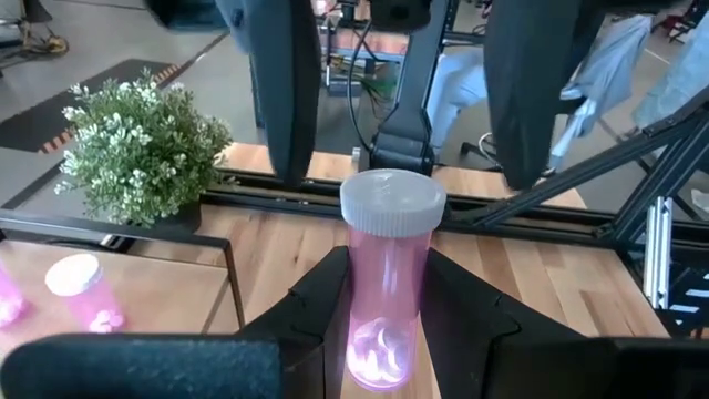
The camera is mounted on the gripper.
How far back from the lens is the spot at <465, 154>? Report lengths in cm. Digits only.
216.5
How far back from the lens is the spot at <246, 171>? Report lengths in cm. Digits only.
60.8
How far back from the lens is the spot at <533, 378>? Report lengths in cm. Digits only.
4.9
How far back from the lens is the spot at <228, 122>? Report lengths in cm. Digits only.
227.6
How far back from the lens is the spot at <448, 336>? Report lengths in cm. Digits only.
7.8
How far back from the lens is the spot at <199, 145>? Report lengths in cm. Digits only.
41.2
